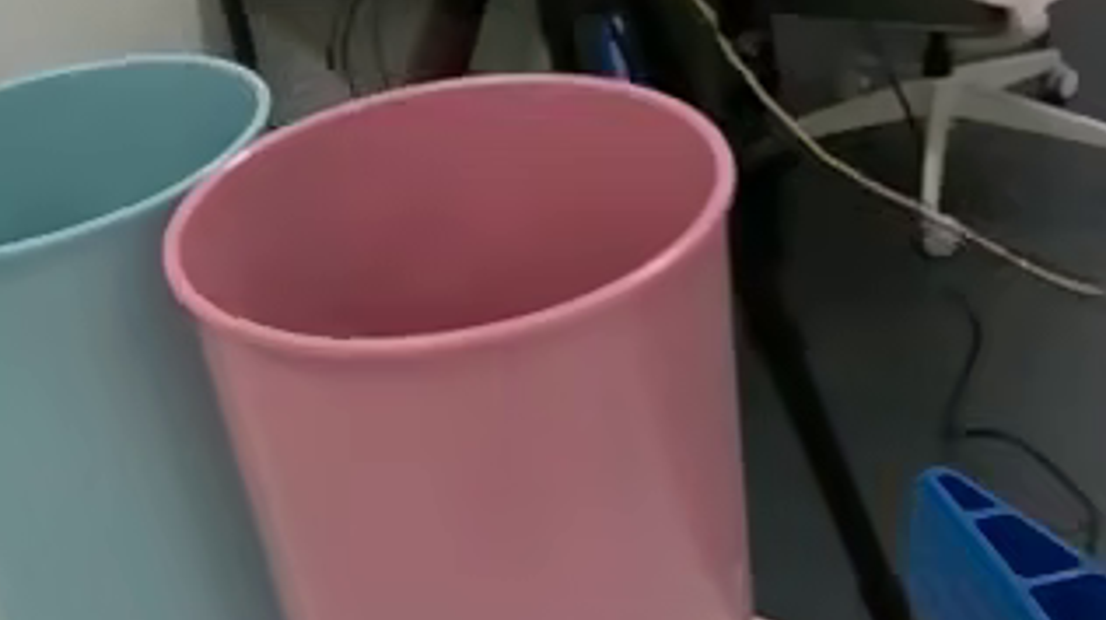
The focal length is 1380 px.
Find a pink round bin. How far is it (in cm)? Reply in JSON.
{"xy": [484, 492], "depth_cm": 34.5}
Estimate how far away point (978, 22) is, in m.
2.17
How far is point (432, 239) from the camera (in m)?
0.48
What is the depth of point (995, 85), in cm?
255.2
